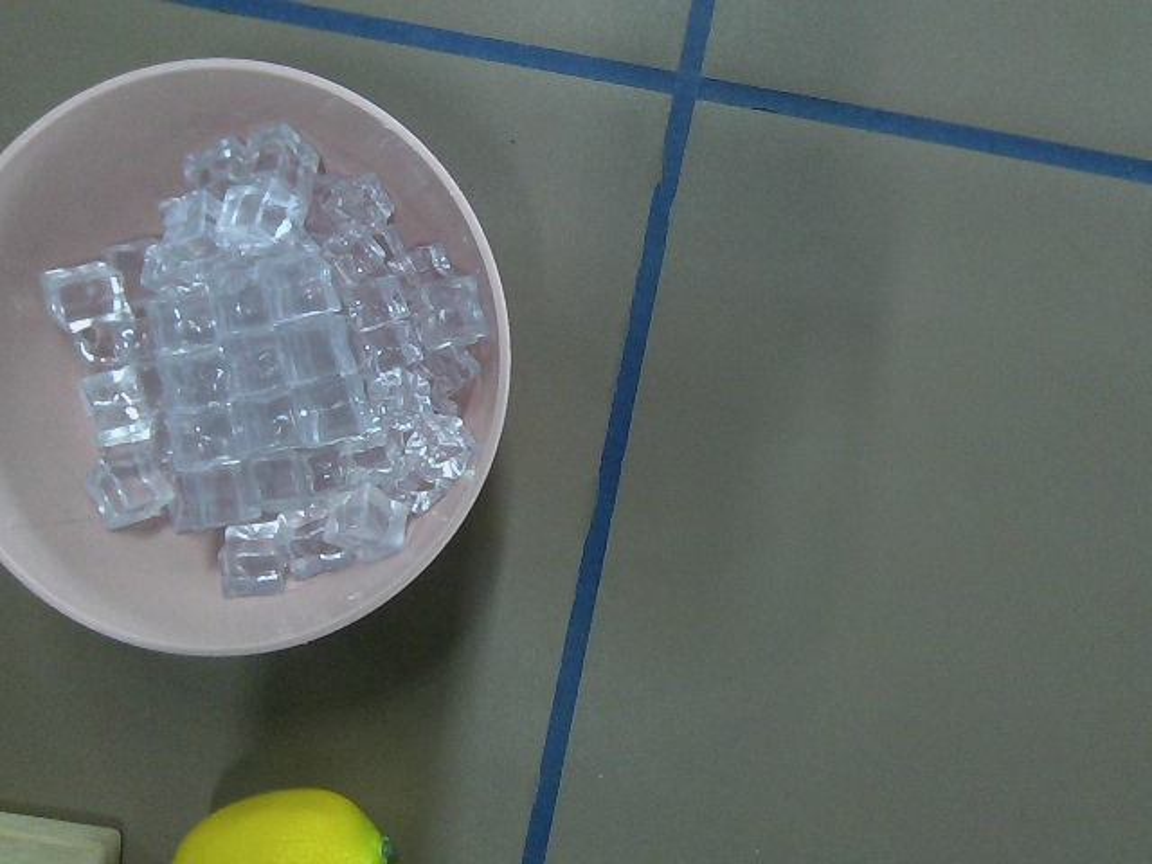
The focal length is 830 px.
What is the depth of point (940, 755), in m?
0.372
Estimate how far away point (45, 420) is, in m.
0.322
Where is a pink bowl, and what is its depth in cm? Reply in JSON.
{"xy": [85, 175], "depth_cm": 30.5}
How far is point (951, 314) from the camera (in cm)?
36.9
